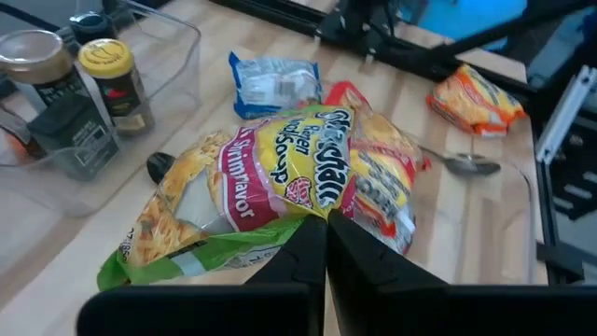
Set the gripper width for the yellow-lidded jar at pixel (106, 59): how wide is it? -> 4.3 cm
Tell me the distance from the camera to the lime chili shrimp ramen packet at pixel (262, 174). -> 12.3 cm
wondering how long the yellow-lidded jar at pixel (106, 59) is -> 11.4 cm
